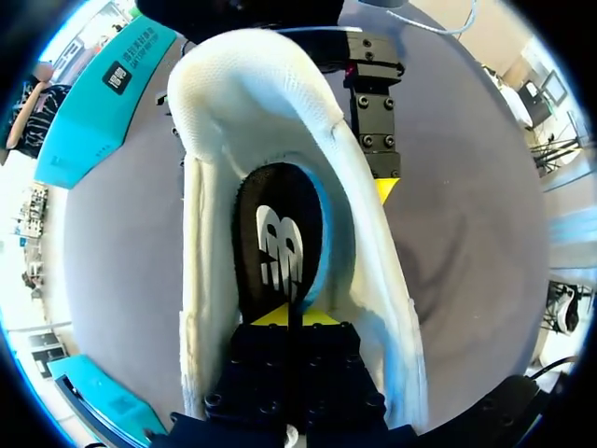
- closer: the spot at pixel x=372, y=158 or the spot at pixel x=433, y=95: spot at pixel x=372, y=158
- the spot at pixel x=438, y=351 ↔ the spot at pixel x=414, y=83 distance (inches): 11.0
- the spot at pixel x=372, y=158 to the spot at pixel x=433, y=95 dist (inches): 6.9
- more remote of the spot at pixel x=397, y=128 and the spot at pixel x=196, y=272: spot at pixel x=397, y=128
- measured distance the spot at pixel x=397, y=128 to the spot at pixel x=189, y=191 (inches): 6.8
